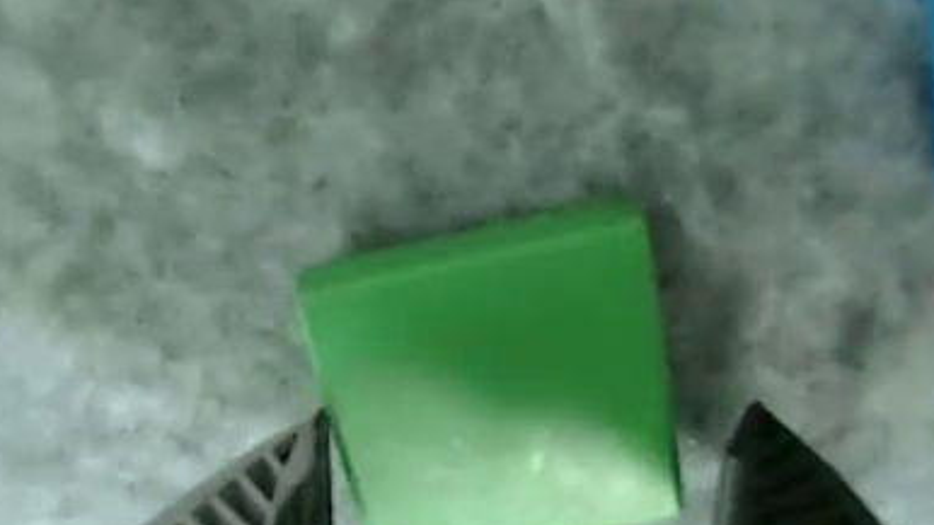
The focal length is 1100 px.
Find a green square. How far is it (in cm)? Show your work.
Pixel: (492, 366)
Edge pixels: (334, 420), (663, 354)
Span in pixels = sqrt((663 - 334)^2 + (420 - 354)^2) = 336 px
True span ≈ 3.6 cm
Distance = focal length * true span / span in pixels = 1100 * 3.6 / 336 = 11.8 cm
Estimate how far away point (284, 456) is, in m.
0.12
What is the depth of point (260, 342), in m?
0.12
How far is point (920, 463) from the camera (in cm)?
13.5
